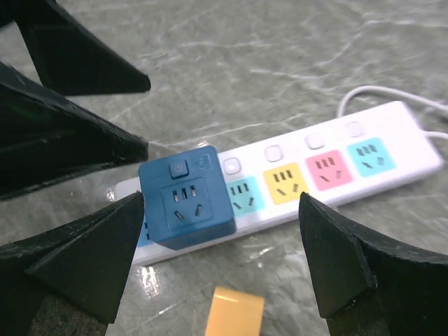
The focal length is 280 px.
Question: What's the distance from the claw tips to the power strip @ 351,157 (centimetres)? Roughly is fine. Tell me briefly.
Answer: Around 16 centimetres, I'd say.

